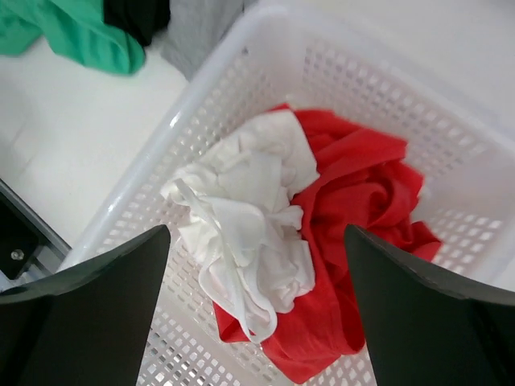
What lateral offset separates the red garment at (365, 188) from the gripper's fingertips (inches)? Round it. 3 inches to the right
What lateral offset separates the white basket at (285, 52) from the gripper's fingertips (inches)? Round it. 1 inch to the right
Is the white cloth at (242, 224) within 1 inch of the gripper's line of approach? no
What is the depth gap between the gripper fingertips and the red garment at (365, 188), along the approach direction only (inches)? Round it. 3 inches
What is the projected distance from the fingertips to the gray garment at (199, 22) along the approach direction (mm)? 287 millimeters
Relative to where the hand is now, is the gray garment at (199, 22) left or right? left
